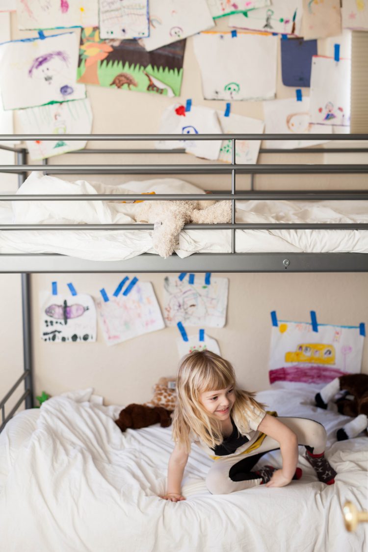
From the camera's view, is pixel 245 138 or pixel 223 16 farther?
pixel 223 16

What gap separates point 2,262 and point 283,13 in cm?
165

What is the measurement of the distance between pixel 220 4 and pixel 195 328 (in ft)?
4.77

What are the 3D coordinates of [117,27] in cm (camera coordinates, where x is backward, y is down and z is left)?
(-228, -109, 29)

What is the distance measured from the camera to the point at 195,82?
2346 mm

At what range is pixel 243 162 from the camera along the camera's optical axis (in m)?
2.38

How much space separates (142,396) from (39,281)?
0.74 metres

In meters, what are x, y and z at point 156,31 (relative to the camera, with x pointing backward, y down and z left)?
(-2.29, -1.07, 0.12)

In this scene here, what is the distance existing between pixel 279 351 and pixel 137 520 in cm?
119

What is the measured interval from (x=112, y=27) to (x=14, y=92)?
0.52 m

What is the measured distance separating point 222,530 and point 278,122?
5.55 ft

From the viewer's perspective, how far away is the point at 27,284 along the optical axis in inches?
96.2

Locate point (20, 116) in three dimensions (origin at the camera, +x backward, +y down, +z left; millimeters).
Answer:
(-2340, -714, 733)

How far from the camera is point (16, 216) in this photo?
65.1 inches

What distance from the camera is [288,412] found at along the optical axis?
2287mm

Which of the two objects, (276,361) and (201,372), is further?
(276,361)

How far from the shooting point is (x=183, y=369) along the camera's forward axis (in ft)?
5.44

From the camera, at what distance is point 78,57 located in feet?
7.55

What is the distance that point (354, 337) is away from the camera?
251cm

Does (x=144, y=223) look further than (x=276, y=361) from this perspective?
No

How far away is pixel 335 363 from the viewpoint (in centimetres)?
252
